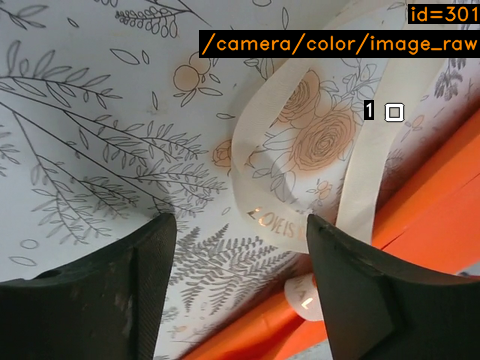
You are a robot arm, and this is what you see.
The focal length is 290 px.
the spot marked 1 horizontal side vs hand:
right
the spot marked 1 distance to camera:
176 mm
